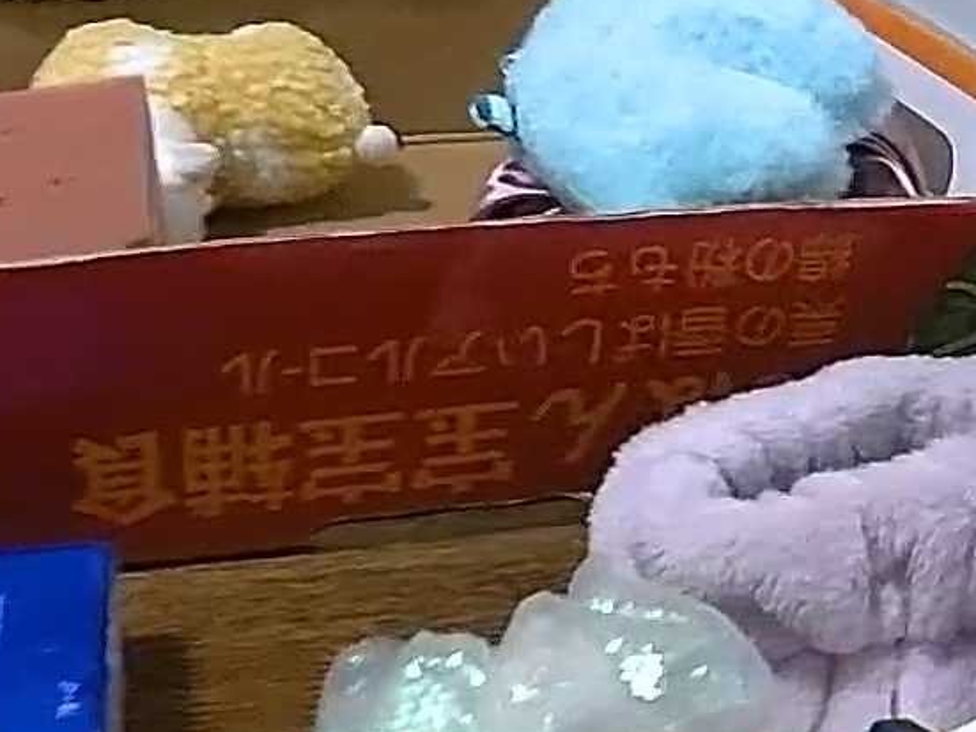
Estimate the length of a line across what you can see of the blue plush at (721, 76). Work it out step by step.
True size ≈ 8.7 cm
Edge pixels: (499, 92), (883, 65)
Size in pixels = √((883 − 499)² + (92 − 65)²) = 385 px
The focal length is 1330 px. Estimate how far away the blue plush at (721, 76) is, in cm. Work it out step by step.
Distance from the camera = focal length × true size / size in pixels = 1330 × 8.7 / 385 = 30.1 cm
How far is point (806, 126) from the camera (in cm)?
26.6
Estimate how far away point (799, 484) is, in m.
0.19
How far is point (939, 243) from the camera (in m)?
0.25
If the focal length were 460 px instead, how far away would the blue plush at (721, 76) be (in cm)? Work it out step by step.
Distance from the camera = focal length × true size / size in pixels = 460 × 8.7 / 385 = 10.4 cm
